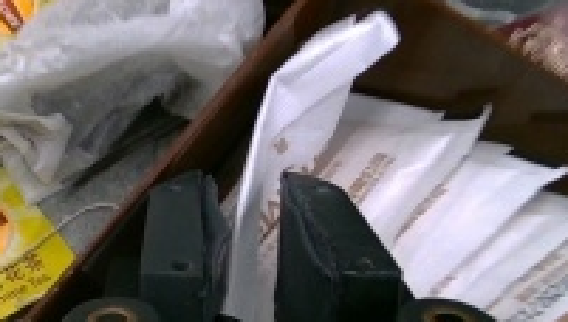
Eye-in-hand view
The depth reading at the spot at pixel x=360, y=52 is 9.7 cm.
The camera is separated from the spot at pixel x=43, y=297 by 7.6 cm.
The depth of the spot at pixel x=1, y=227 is 10.8 cm.
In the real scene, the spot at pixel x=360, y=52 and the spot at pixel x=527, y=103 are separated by 4.0 cm, point to point.
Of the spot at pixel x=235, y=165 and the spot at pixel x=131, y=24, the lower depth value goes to the spot at pixel x=131, y=24.
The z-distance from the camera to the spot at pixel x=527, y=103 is 11.9 cm.
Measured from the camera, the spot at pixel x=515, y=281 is 10.9 cm away.
